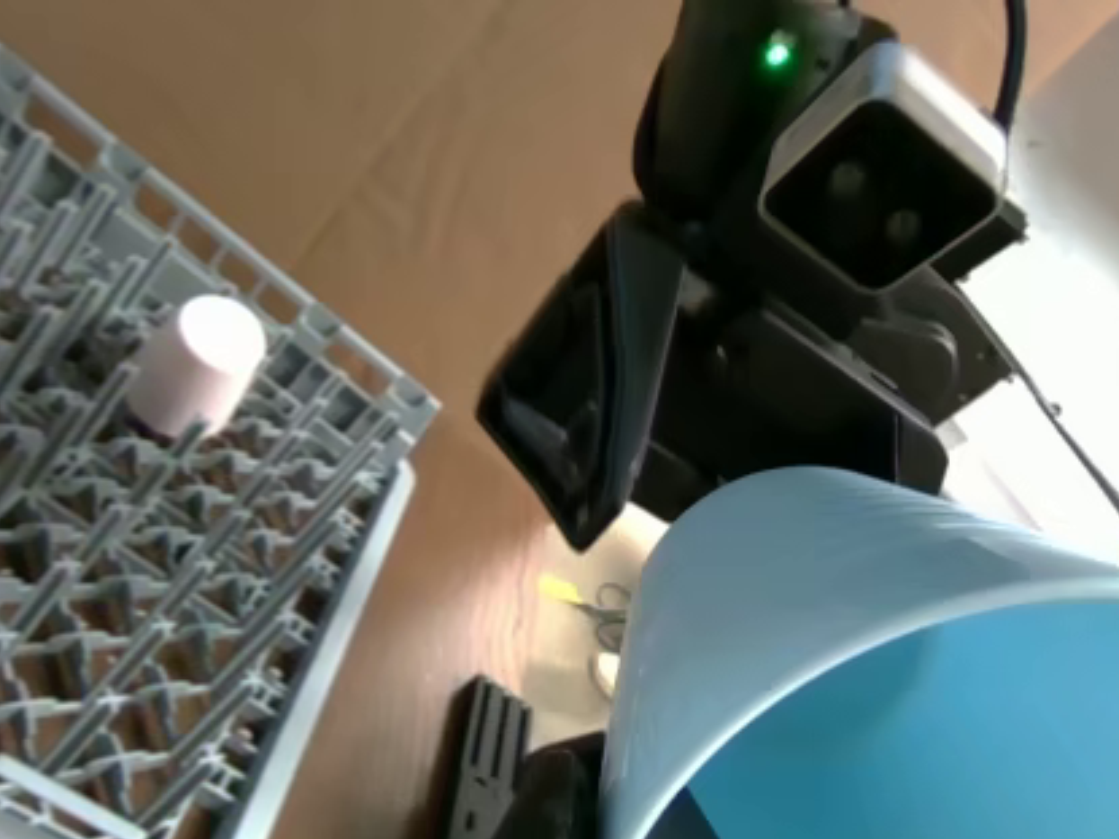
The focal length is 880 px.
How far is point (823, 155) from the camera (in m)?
0.197
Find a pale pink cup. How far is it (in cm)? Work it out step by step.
Location: (198, 365)
Opposite edges: (154, 438), (231, 299)
Apparent span = sqrt((231 - 154)^2 + (438 - 299)^2) = 159 px
True span: about 10.7 cm
Distance from the camera = focal length * true span / apparent span = 880 * 10.7 / 159 = 59.2 cm
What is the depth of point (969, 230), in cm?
20.1
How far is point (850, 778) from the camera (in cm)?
13.4
